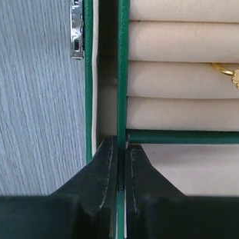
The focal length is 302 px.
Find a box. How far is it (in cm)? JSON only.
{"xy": [123, 41], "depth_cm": 11.6}
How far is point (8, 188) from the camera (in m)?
0.248
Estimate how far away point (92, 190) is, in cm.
8.3
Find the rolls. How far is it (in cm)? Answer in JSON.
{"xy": [210, 41], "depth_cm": 12.0}
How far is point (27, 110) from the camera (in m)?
0.212
